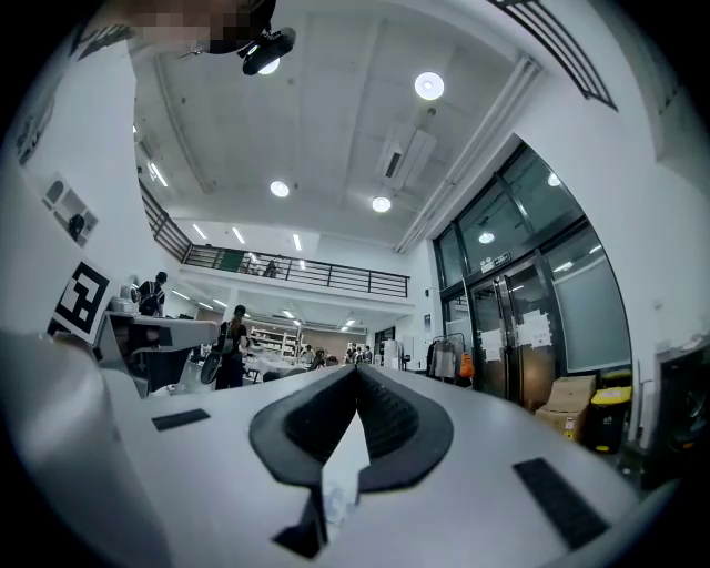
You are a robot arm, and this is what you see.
Q: Distance, point <204, 245> to point <216, 283> in m? Tell me briefly.
A: 1.73 m or so.
Q: From the camera's point of view, how much farther is point <446, 242> than point <328, 137> in m? Tell me briefly.
A: Estimated 0.95 m.
Q: Need depth of point <204, 245> from the camera. [m] Answer in a sentence.
A: Point <204, 245> sits about 4.61 m away.
Q: depth of point <398, 320>
[m] Answer in a sentence.
A: I'd estimate 5.84 m.
